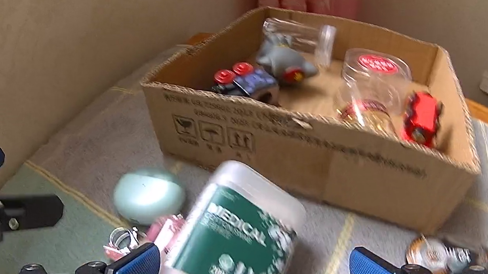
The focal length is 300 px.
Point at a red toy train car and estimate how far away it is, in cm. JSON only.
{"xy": [422, 118], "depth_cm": 20.3}
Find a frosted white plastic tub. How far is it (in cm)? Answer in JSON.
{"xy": [232, 244], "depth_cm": 15.1}
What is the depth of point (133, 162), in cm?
26.1
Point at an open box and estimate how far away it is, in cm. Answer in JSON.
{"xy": [345, 165], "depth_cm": 18.9}
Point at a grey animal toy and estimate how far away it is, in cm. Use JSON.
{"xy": [282, 59], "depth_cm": 27.8}
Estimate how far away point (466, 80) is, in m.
1.03
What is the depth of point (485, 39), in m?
0.86
